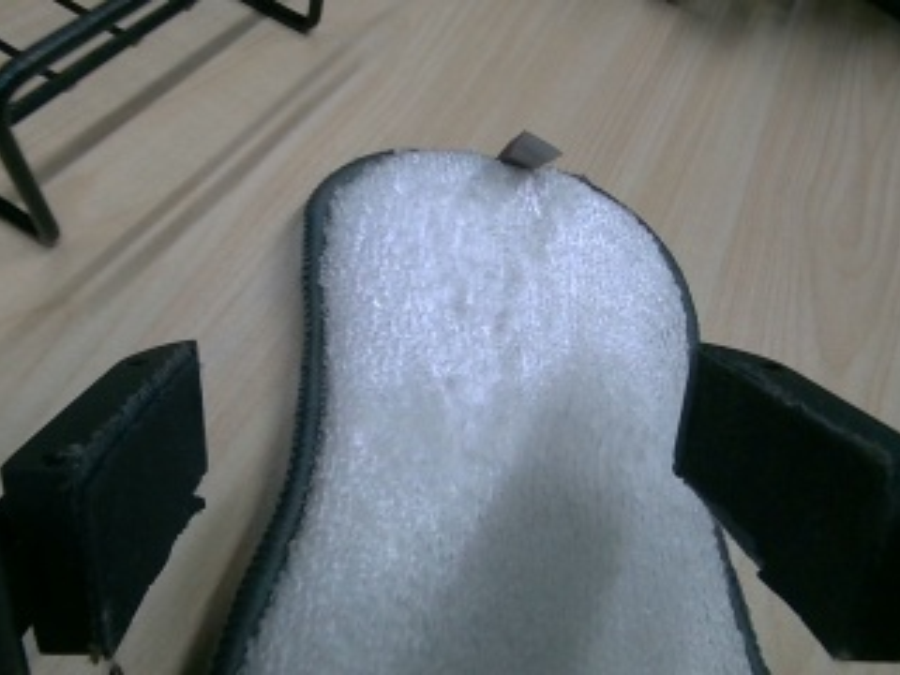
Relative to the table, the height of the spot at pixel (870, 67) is 0.0 inches.
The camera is 4.8 inches above the table.
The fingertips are 1.0 inches off the table.
